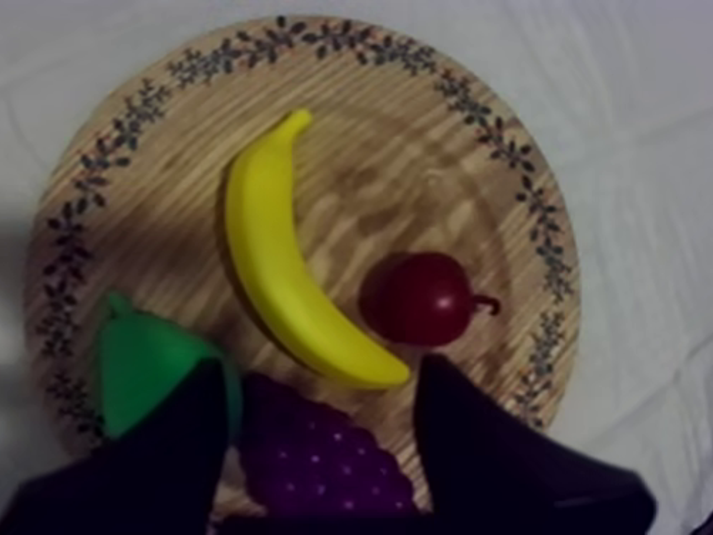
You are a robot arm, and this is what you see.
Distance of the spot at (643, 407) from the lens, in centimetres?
35.7 cm
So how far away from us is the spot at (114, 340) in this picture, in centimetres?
24.4 cm
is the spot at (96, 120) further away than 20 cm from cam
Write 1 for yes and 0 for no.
1
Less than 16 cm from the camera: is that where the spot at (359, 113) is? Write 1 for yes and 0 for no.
0
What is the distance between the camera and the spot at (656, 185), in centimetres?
37.3 cm
